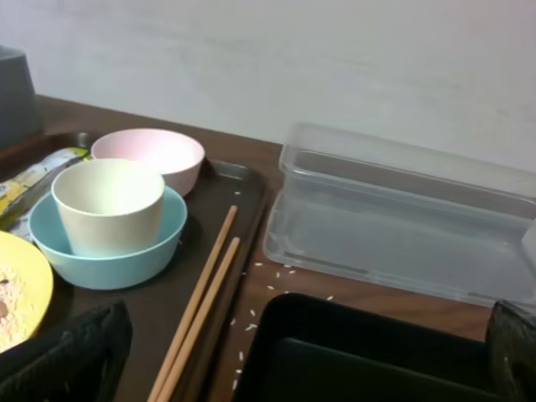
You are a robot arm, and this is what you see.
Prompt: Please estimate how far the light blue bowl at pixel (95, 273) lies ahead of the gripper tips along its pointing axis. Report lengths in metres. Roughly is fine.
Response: 0.15 m

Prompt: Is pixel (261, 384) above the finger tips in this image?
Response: no

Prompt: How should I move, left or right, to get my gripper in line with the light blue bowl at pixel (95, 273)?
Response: left

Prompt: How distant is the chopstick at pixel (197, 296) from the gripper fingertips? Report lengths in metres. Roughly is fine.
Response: 0.23 m

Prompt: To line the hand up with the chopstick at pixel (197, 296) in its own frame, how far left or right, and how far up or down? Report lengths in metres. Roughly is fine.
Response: left: 0.09 m, then down: 0.13 m

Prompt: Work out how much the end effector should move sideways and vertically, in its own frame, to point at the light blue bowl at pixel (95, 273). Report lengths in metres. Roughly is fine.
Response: left: 0.16 m, then down: 0.09 m

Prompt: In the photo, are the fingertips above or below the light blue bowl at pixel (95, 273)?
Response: below

